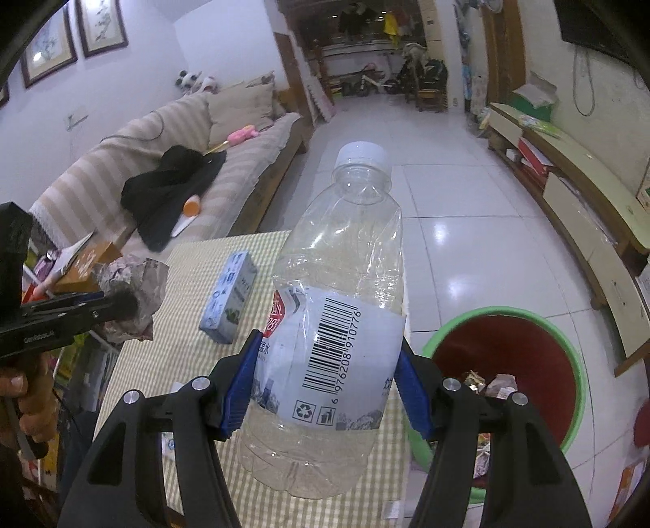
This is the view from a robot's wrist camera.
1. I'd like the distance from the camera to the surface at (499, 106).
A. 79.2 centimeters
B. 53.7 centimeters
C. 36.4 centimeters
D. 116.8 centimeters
D
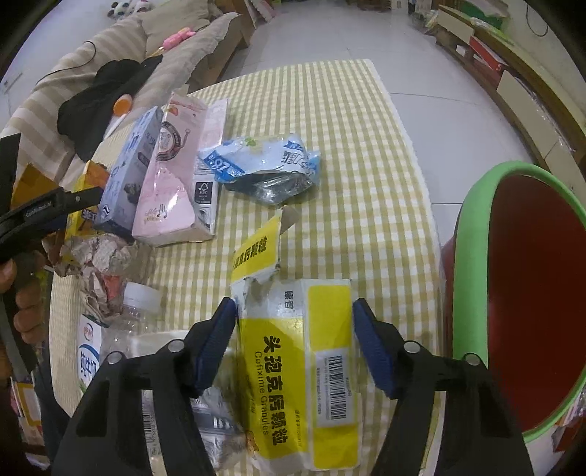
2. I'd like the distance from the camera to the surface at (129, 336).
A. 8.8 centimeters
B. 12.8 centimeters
B
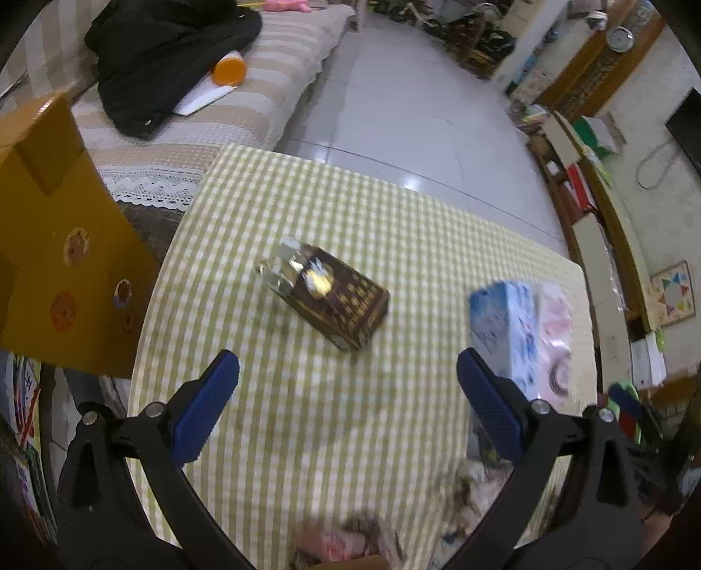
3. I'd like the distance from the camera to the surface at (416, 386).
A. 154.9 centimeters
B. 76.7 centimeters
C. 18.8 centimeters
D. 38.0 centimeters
C
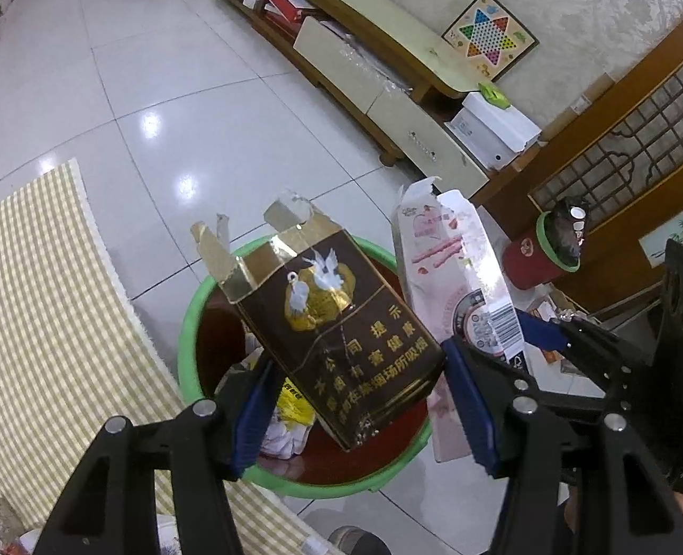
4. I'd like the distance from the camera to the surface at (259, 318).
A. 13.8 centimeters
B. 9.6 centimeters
B
